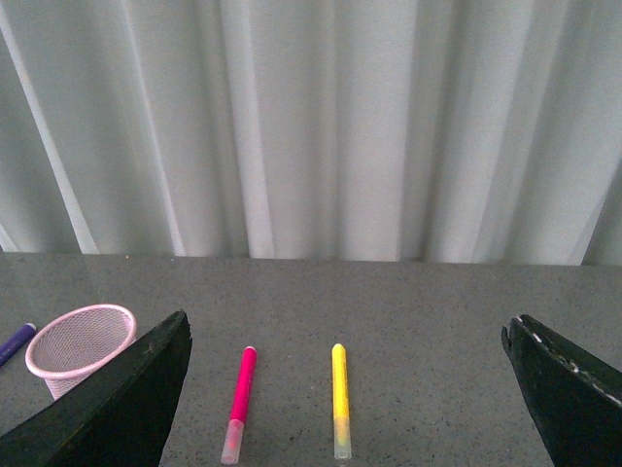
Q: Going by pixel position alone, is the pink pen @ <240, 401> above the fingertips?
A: No.
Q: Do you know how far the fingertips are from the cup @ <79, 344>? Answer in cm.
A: 37.4 cm in a straight line.
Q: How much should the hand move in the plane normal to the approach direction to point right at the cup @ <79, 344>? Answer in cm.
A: Go 23.8 cm left and 21.1 cm down.
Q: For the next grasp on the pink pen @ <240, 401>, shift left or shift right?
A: Pretty sure it's left.
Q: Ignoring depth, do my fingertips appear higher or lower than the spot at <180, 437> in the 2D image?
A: The fingertips are higher in the 2D image.
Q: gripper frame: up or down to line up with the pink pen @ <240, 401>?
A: Move down.
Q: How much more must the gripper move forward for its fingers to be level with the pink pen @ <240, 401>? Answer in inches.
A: Around 7.1 in forward.
